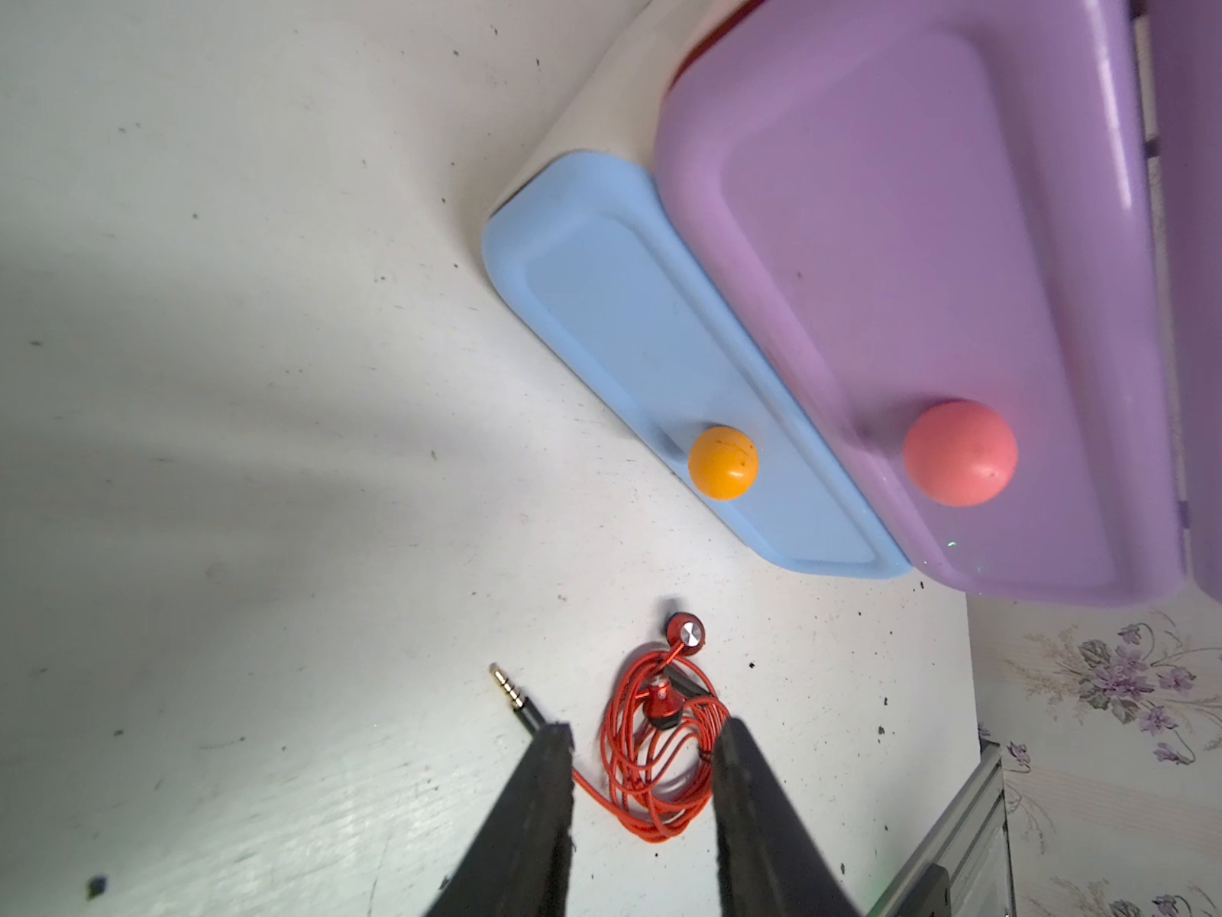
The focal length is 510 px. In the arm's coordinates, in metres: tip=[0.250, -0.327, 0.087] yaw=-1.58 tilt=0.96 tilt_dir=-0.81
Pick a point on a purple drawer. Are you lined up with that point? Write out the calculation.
Purple drawer: at (901, 154)
Going straight down, the gripper lands at: (452, 667)
Gap right in the image ≈ 0.016 m
Gap up in the image ≈ 0.096 m
Image right, in the arm's axes = (cos(yaw), sin(yaw)) = (cos(-1.58), sin(-1.58)) = (-0.009, -1.000)
Image up, in the arm's axes = (-sin(yaw), cos(yaw)) = (1.000, -0.009)
Move = gap right * image right + gap up * image up = 0.016 * (-0.009, -1.000) + 0.096 * (1.000, -0.009) = (0.096, -0.017) m
Target = tip + move = (0.250, -0.327) + (0.096, -0.017) = (0.346, -0.344) m
Length of the move = sqrt(0.096^2 + (-0.017)^2) = 0.097 m
Lined up (within 0.02 m)? 0.097 >= 0.02, so no
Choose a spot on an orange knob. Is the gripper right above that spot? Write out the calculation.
Orange knob: at (962, 441)
Going straight down, the gripper lands at: (452, 667)
Gap right in the image ≈ 0.065 m
Gap up in the image ≈ 0.056 m
Image right, in the arm's axes = (cos(yaw), sin(yaw)) = (cos(-1.58), sin(-1.58)) = (-0.009, -1.000)
Image up, in the arm's axes = (-sin(yaw), cos(yaw)) = (1.000, -0.009)
Move = gap right * image right + gap up * image up = 0.065 * (-0.009, -1.000) + 0.056 * (1.000, -0.009) = (0.055, -0.066) m
Target = tip + move = (0.250, -0.327) + (0.055, -0.066) = (0.305, -0.393) m
Length of the move = sqrt(0.055^2 + (-0.066)^2) = 0.086 m
Lined up (within 0.02 m)? 0.086 >= 0.02, so no
